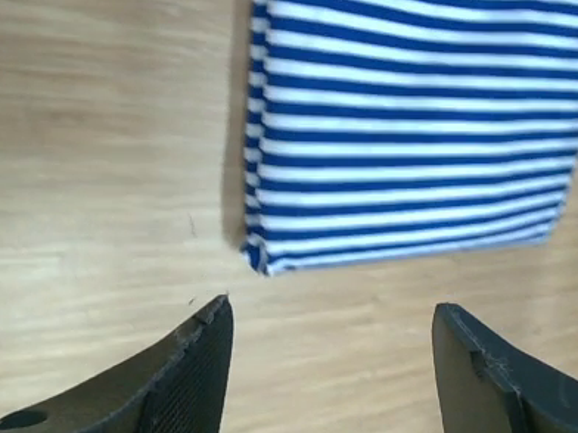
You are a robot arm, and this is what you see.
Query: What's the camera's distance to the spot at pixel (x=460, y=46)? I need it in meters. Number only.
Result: 0.240
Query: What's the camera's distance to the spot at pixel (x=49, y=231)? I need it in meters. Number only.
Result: 0.214
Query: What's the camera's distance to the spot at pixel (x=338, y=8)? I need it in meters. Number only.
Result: 0.213
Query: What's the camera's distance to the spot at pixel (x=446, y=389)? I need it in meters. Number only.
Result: 0.123
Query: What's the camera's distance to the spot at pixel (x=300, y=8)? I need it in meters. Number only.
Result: 0.207
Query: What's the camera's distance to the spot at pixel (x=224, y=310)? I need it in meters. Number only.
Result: 0.139
